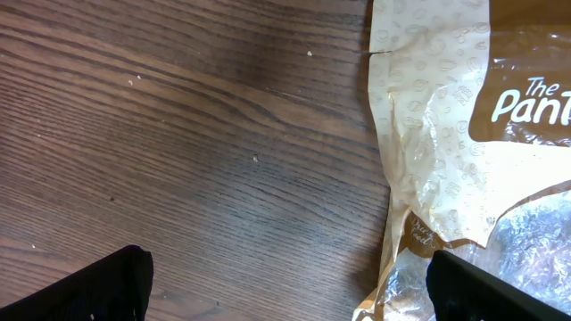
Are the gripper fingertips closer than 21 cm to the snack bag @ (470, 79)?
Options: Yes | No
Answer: Yes
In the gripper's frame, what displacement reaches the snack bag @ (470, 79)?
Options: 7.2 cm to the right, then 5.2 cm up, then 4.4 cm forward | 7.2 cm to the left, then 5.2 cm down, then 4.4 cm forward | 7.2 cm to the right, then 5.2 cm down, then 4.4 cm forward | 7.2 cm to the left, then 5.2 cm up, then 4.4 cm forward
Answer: 7.2 cm to the right, then 5.2 cm up, then 4.4 cm forward
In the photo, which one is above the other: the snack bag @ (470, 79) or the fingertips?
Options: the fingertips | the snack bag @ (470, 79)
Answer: the snack bag @ (470, 79)
